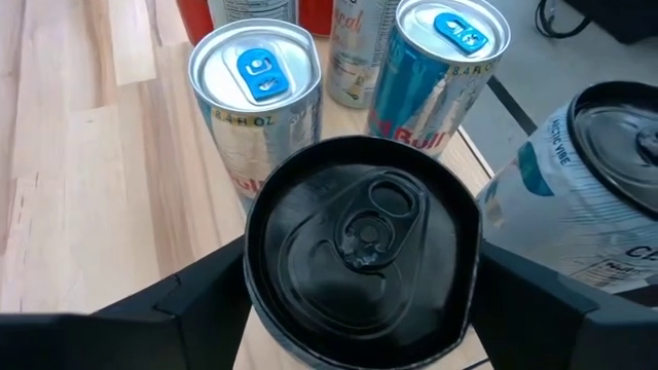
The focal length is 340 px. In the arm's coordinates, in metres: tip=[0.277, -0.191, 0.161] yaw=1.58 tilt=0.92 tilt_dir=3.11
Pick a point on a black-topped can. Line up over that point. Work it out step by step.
Black-topped can: pixel (359, 242)
Going straight down, the gripper lands at: (359, 243)
Error right in the image ≈ -0.004 m
Error up in the image ≈ -0.011 m
Image right, in the arm's axes = (cos(yaw), sin(yaw)) = (cos(1.58), sin(1.58)) = (-0.009, 1.000)
Image up, in the arm's axes = (-sin(yaw), cos(yaw)) = (-1.000, -0.009)
Move = error right * image right + error up * image up = -0.004 * (-0.009, 1.000) + (-0.011) * (-1.000, -0.009) = (0.011, -0.004) m
Goal = tip + move = (0.277, -0.191) + (0.011, -0.004) = (0.288, -0.195) m
Length of the move = sqrt(0.011^2 + (-0.004)^2) = 0.012 m
Lined up already (within 0.02 m)? 0.012 < 0.02, so yes
